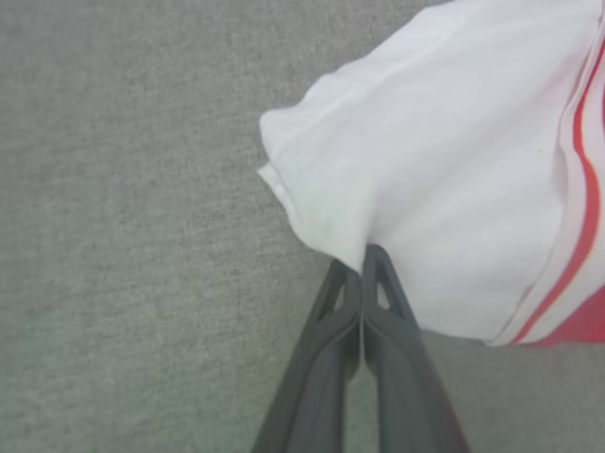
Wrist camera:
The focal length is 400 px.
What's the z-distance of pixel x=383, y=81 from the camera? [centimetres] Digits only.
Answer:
13.0
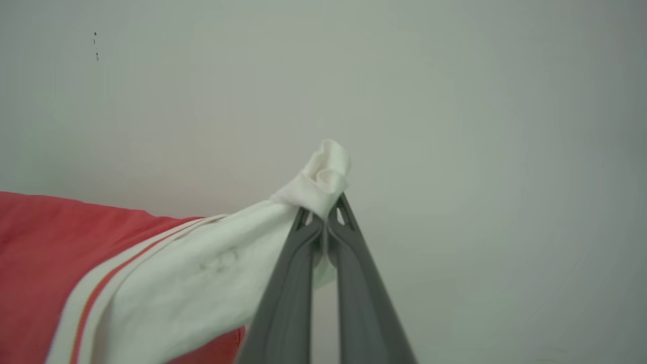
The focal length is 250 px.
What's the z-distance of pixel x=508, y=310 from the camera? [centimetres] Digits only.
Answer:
33.5
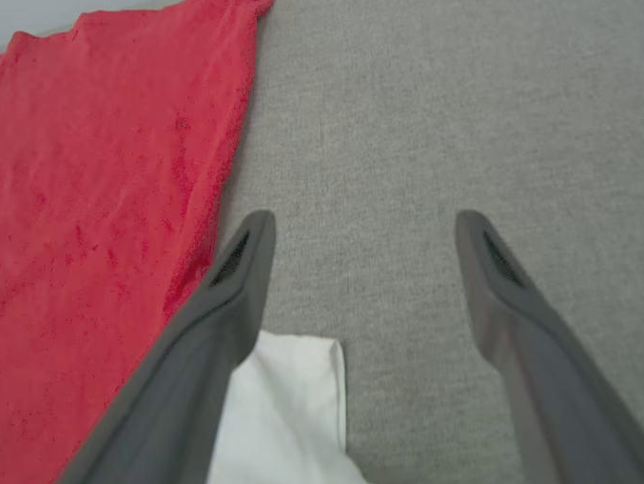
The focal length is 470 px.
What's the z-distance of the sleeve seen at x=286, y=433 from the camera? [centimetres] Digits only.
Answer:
17.6
